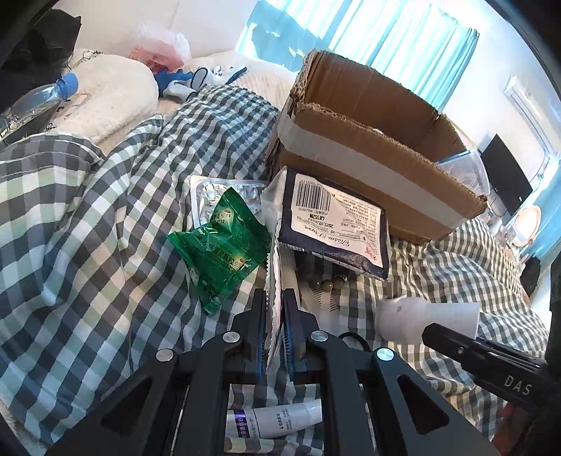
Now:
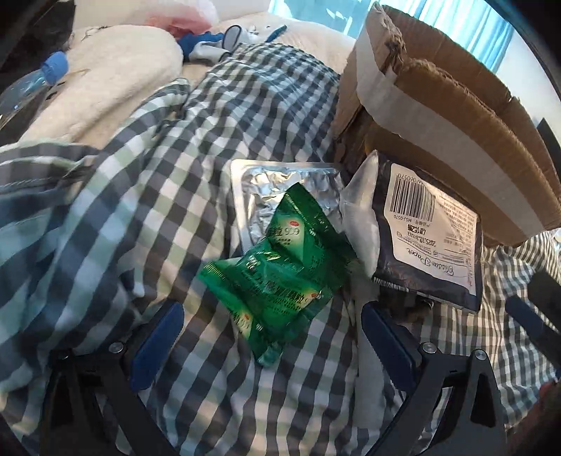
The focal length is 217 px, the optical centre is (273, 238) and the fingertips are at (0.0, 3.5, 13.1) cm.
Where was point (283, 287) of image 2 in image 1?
[218, 248]
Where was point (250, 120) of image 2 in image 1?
[205, 150]
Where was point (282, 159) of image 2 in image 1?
[225, 178]
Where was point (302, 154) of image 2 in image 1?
[240, 174]
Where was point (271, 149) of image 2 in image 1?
[218, 171]
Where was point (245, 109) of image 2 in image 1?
[202, 142]
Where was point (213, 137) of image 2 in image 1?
[179, 160]
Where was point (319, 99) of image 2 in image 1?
[261, 134]
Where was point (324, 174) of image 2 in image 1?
[254, 187]
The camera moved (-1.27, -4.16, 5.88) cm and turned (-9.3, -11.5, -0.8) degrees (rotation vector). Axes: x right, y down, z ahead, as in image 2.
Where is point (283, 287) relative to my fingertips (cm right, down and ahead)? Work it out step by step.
Same point in image 1: (218, 248)
Lens distortion: small
Without the rotation = (218, 248) rotated by (9.3, 11.5, 0.8) degrees = (263, 212)
Disparity in y = 212 − 287 = -75 px
Pixels from centre = 212 − 238 = -26 px
Depth = (focal length × move down − pixels from centre × move ahead) ÷ disparity = (217 × (-4.16) − (-26) × 5.88) ÷ (-75) = (-902.72 − (-152.88)) ÷ (-75) = -749.84 ÷ (-75) = 10.0 cm
Right of the camera = (x − centre x) × depth ÷ focal length = (283 − 273) × 10.0 ÷ 217 = 0.5 cm
Down from the camera = (y − centre y) × depth ÷ focal length = (287 − 238) × 10.0 ÷ 217 = 2.3 cm
From the fingertips = (right, down, depth) − fingertips = (0.5, 2.3, 10.0) − (0.0, 3.5, 13.1) = (0.5, -1.2, -3.1) cm
If I closed now, would that point be between the fingertips? no
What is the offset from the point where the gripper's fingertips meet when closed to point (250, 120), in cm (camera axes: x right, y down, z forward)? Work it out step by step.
Same point in image 1: (205, 150)
Lens distortion: noticeable, but triangulation still works here
Without the rotation = (205, 150) rotated by (9.3, 11.5, 0.8) degrees = (249, 110)
Disparity in y = 110 − 120 = -10 px
Pixels from centre = 110 − 238 = -128 px
Depth = (focal length × move down − pixels from centre × move ahead) ÷ disparity = (217 × (-4.16) − (-128) × 5.88) ÷ (-10) = (-902.72 − (-752.64)) ÷ (-10) = -150.08 ÷ (-10) = 15.0 cm
Right of the camera ≈ -1.8 cm
Down from the camera ≈ -9.2 cm
From the fingertips = (right, down, depth) − fingertips = (-1.8, -9.2, 15.0) − (0.0, 3.5, 13.1) = (-1.8, -12.7, 1.9) cm
If I closed now, would that point be between the fingertips? no
